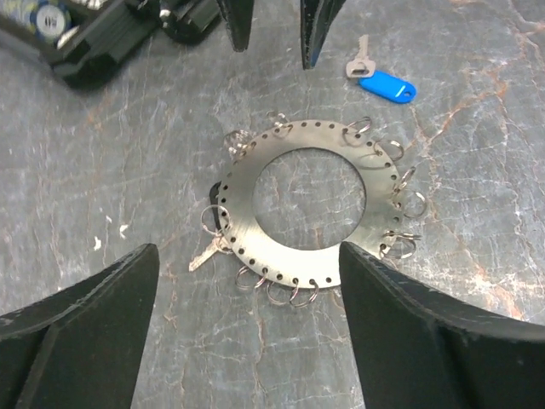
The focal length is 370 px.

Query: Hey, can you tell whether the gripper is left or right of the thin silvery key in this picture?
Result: left
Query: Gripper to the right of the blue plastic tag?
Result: Nope.
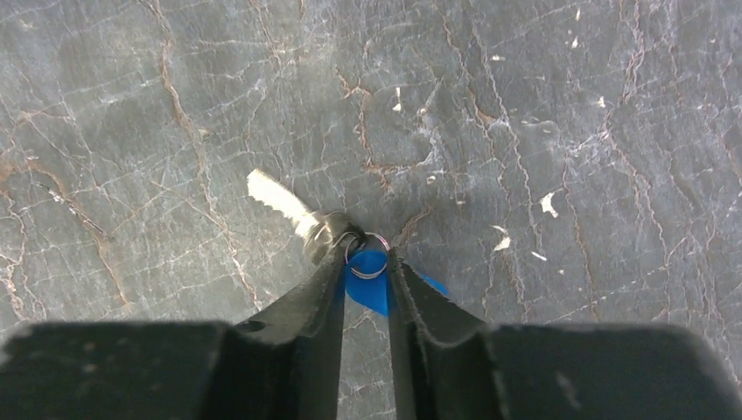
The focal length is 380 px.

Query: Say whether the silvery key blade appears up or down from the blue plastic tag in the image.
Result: up
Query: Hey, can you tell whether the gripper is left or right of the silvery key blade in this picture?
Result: right
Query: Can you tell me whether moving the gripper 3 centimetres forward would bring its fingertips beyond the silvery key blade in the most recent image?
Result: Yep.
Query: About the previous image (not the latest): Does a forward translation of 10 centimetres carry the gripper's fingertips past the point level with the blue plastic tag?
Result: Nope.
